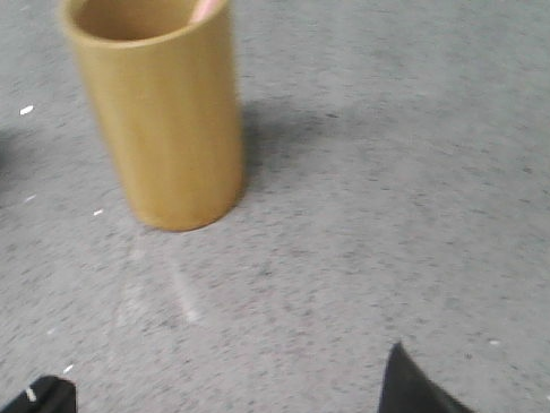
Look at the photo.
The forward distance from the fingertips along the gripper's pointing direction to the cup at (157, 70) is 16.7cm.
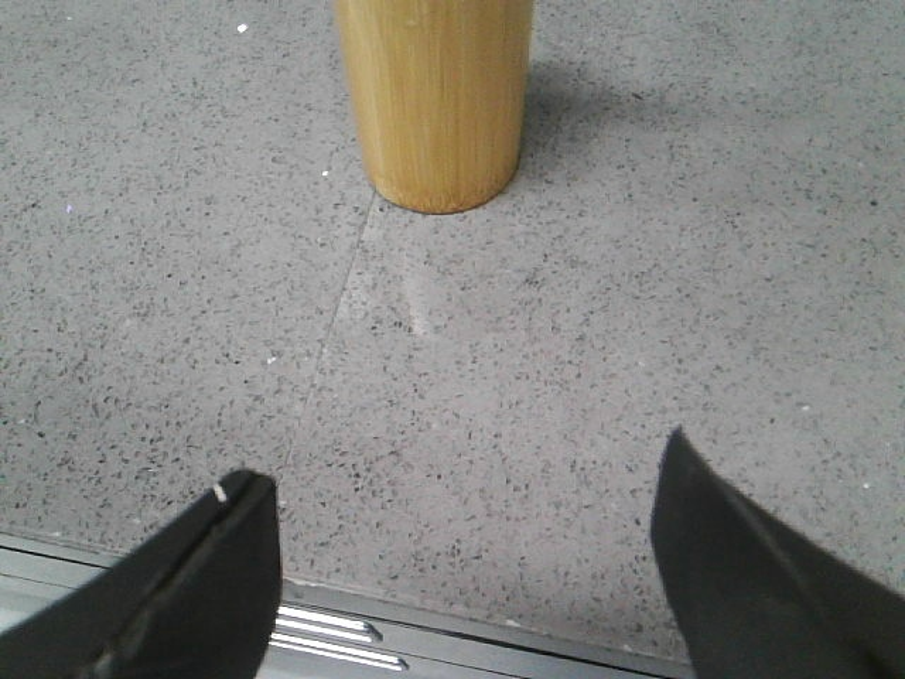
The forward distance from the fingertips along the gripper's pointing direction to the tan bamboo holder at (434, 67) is 18.5cm.
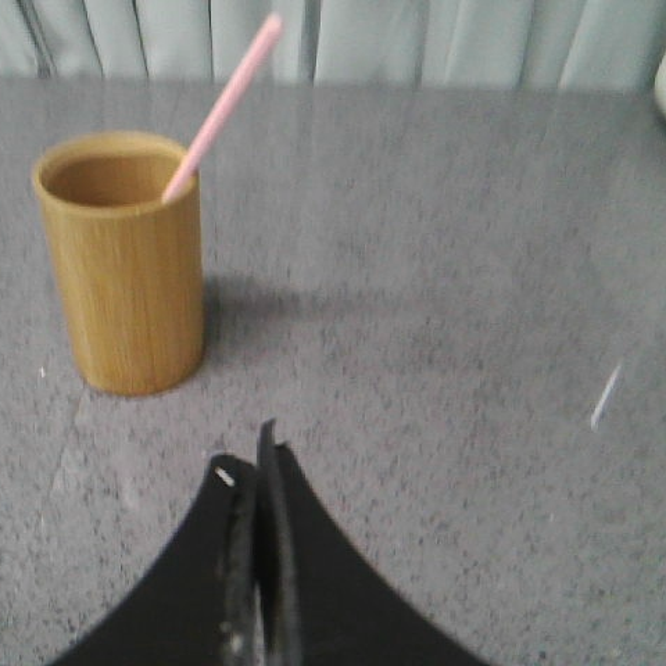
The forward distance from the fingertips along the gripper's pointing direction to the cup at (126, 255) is 22.0cm.
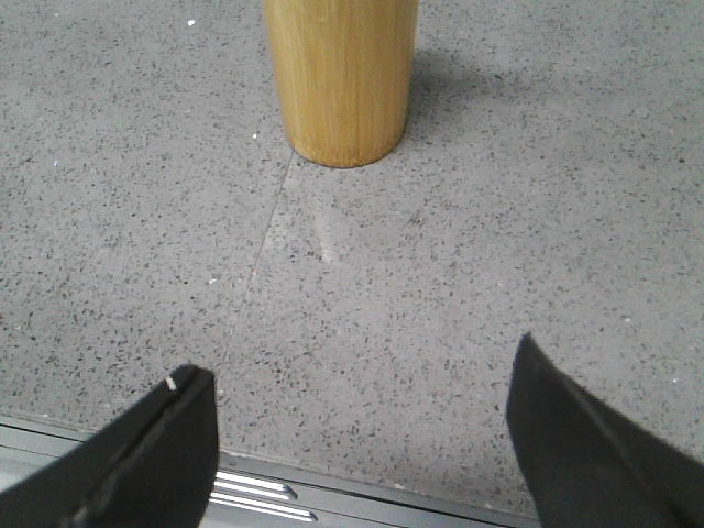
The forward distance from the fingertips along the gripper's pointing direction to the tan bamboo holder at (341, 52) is 18.4cm.
